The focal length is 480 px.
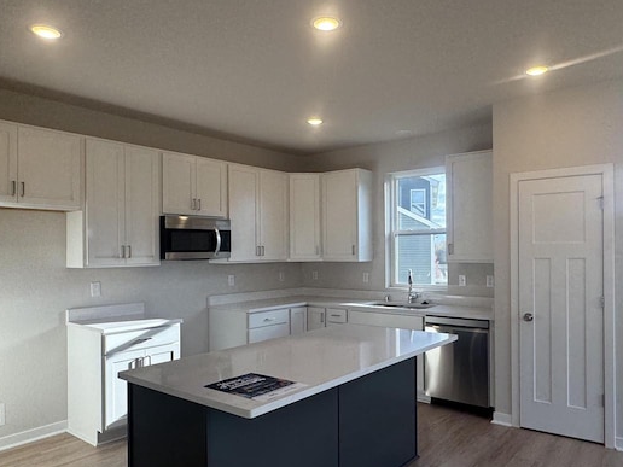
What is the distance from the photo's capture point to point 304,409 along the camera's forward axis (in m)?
2.34

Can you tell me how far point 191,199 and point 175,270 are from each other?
755mm

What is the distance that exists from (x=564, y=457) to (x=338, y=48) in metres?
3.06

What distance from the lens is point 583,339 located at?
3378 millimetres

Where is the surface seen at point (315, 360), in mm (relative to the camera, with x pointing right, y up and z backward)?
(23, -656, -2437)

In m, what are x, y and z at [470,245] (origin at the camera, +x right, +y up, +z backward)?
(1.47, -0.11, -4.33)

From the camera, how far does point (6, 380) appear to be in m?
3.61

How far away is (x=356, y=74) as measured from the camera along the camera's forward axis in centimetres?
327

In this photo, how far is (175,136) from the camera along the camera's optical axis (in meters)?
4.79

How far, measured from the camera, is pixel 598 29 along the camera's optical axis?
2545mm

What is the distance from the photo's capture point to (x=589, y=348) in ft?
11.0

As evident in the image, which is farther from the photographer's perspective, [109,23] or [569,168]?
[569,168]

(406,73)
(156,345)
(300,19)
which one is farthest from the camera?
(156,345)

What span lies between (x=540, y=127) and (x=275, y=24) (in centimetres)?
224

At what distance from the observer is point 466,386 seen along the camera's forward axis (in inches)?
158

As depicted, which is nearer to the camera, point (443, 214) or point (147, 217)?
point (147, 217)

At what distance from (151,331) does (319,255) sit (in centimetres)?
218

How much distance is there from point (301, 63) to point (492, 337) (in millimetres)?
2633

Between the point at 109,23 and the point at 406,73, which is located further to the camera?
the point at 406,73

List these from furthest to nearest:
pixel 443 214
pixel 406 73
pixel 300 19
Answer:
pixel 443 214, pixel 406 73, pixel 300 19

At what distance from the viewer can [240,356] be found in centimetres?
256

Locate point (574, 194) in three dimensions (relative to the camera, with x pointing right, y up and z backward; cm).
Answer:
(194, 29, -344)

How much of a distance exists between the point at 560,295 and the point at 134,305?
3568mm
